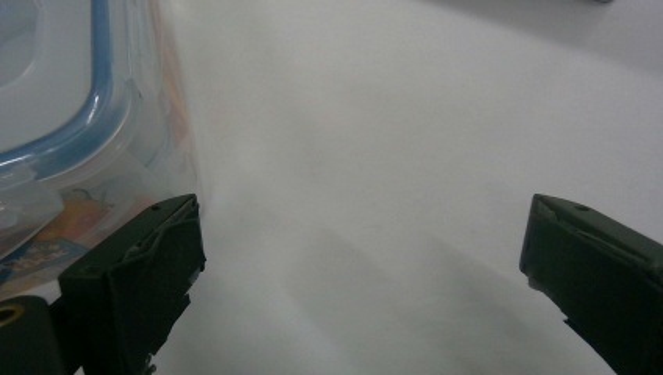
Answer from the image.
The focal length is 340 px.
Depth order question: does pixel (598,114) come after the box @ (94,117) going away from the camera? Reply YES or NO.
YES.
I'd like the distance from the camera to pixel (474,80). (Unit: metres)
Roughly 0.162 metres from the viewpoint.
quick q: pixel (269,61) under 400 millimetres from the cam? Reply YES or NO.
YES.
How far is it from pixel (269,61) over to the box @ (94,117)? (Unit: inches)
4.5 inches or so.
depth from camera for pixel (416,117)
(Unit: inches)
It's roughly 6.1 inches from the lens.
